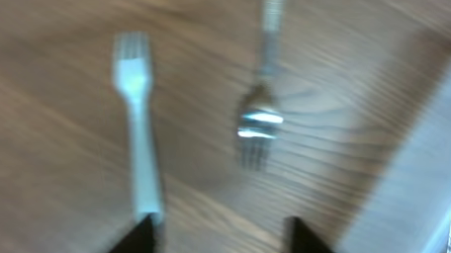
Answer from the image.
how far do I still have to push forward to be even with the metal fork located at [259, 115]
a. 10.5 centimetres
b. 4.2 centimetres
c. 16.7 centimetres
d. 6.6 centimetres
c
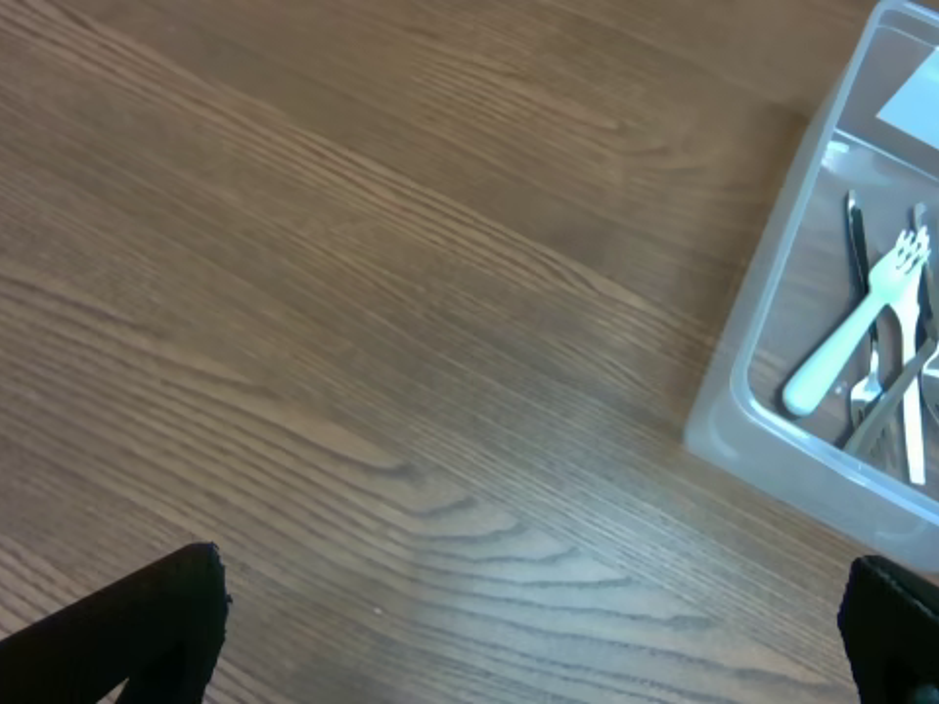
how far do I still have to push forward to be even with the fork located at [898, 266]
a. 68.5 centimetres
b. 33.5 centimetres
b
